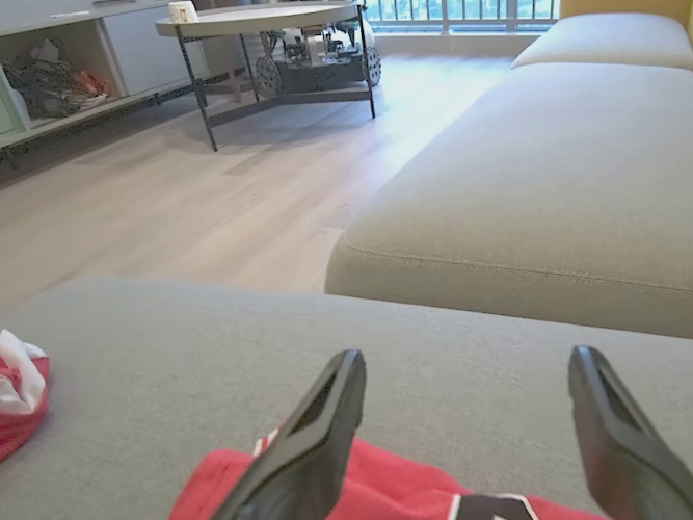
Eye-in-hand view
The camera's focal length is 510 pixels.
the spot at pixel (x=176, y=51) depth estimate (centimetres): 283
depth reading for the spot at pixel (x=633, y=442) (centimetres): 7
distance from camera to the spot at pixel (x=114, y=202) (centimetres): 196
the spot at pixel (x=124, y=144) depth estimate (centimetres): 259
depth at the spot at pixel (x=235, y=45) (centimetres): 328
